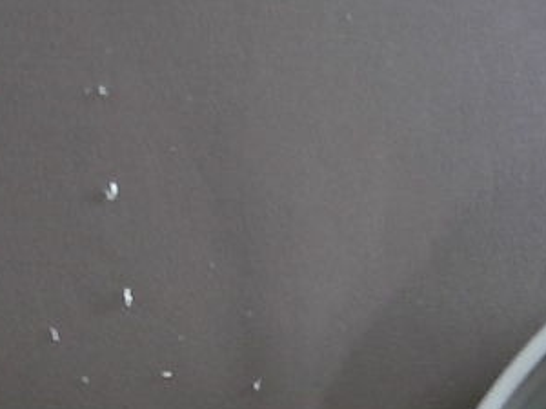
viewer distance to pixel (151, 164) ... 15.9 centimetres.
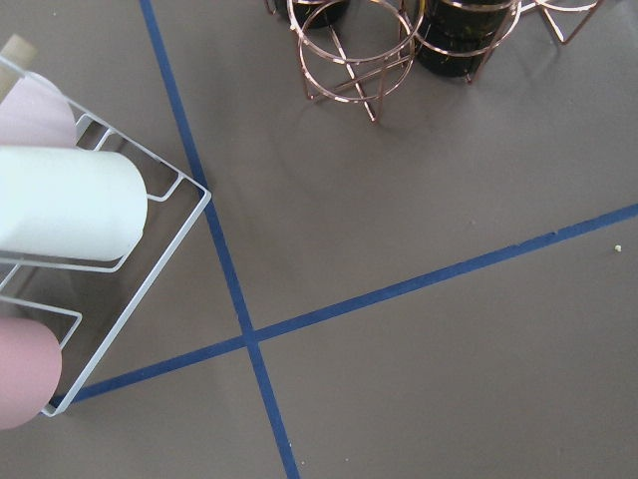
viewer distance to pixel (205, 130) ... 40.6 centimetres.
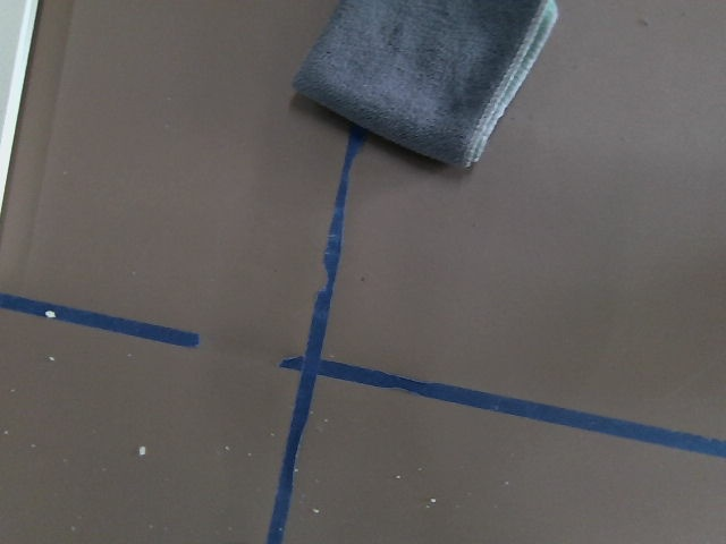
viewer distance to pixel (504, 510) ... 30.7 centimetres.
